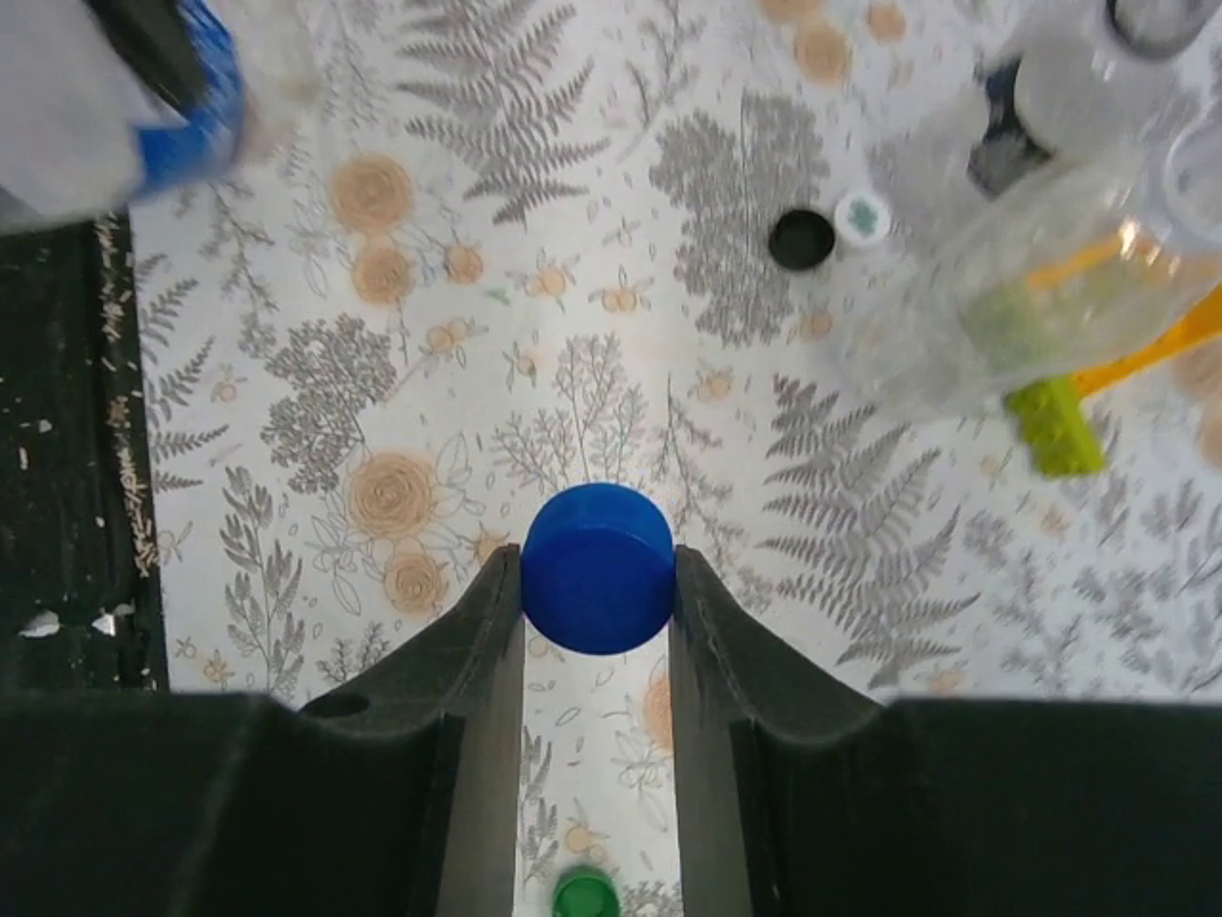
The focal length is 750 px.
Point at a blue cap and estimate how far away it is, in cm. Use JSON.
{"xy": [598, 568], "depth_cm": 13.0}
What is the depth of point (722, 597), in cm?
11.3
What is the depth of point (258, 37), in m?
0.365
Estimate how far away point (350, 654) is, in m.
0.342
